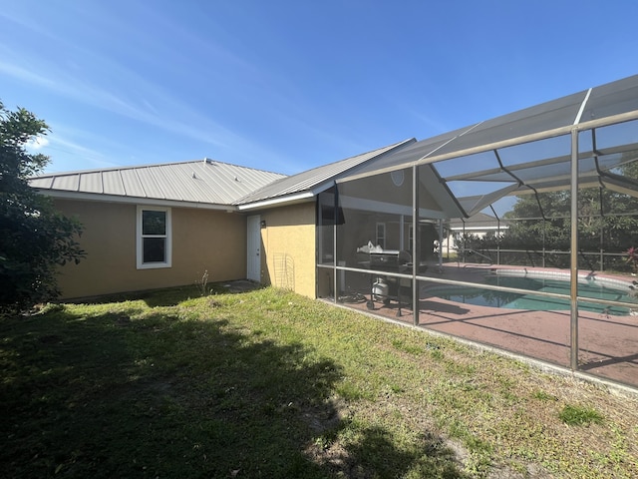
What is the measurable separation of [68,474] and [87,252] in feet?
23.0

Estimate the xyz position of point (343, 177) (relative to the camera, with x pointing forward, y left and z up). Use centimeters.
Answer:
(664, -60, 154)

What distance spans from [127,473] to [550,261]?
674 inches

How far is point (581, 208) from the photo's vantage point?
12.2m

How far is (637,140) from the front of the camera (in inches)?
175

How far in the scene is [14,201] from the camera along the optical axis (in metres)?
3.36

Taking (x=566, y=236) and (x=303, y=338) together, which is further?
(x=566, y=236)

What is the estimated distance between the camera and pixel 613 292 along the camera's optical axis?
8.57 m

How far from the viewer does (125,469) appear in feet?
6.37

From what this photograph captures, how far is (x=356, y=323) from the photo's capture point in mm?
5246

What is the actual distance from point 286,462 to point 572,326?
3.46m

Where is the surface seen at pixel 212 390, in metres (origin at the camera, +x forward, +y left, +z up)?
(3.05, 1.21, -1.72)

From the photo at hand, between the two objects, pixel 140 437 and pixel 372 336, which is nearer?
pixel 140 437

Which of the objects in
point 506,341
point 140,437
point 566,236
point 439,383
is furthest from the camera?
point 566,236

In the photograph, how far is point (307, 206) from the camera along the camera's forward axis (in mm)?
7086

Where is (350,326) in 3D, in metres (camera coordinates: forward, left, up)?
(5.09, -0.60, -1.66)

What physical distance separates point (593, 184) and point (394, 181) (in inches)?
219

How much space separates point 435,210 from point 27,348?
13545 millimetres

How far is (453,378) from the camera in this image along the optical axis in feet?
10.7

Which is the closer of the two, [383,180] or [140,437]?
[140,437]

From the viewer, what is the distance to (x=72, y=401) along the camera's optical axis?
2.77 metres

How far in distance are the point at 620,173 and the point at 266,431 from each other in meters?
9.57

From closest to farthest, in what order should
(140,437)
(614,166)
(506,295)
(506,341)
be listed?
(140,437)
(506,341)
(614,166)
(506,295)
